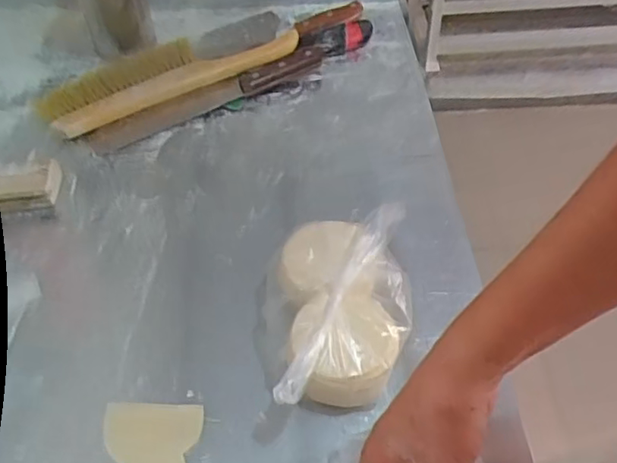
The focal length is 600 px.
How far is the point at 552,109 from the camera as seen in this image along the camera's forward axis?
2193 mm

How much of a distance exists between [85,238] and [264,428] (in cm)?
29.1

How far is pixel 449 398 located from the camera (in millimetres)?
387

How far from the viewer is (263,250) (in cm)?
65.3

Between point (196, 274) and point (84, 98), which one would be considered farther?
point (84, 98)

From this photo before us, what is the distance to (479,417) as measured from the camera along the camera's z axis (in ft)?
1.273

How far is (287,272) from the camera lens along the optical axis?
0.557 meters

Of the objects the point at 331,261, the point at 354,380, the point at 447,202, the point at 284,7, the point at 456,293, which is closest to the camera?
the point at 354,380

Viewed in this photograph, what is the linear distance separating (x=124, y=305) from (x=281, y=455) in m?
0.219

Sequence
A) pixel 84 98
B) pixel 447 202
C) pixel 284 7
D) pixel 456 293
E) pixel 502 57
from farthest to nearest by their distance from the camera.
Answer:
pixel 502 57 → pixel 284 7 → pixel 84 98 → pixel 447 202 → pixel 456 293

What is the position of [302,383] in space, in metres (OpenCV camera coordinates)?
(-0.005, 0.120, 0.477)

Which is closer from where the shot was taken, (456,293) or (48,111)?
(456,293)

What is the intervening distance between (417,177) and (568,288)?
1.158 feet

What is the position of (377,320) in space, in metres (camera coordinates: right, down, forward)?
(0.060, 0.077, 0.525)

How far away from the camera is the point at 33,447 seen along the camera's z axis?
515 millimetres

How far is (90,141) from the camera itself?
0.746 meters

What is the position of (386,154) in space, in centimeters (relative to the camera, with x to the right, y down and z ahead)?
(9.5, -9.4, 73.7)

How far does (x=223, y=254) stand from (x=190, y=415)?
0.596 ft

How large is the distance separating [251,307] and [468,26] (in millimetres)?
1913

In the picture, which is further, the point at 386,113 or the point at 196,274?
the point at 386,113

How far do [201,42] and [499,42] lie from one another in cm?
172.0

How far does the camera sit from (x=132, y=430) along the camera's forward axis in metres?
0.510

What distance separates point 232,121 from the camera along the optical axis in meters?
0.768
